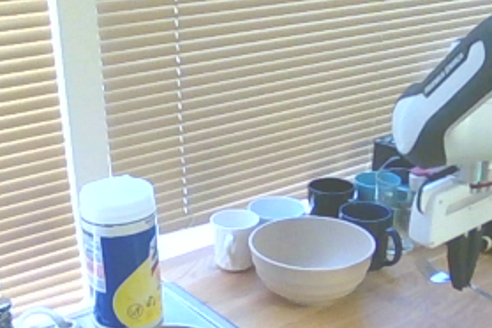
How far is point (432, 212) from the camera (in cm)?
86.8
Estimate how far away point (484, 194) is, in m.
0.914
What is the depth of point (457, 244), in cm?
93.4
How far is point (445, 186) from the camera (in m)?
0.873
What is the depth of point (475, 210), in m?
0.911
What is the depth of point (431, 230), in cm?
87.8
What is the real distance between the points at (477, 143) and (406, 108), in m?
0.084
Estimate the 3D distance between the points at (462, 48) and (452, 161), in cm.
15.8
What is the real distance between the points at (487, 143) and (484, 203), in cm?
18.8
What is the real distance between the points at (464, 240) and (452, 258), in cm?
3.5
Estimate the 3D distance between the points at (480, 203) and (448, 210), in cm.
5.9
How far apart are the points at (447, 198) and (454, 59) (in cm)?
25.2
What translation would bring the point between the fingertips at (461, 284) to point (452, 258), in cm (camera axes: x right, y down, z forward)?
-2.2, -3.8, -2.2
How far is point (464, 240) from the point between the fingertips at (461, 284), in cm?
8.0
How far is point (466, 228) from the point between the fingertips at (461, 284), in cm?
10.4
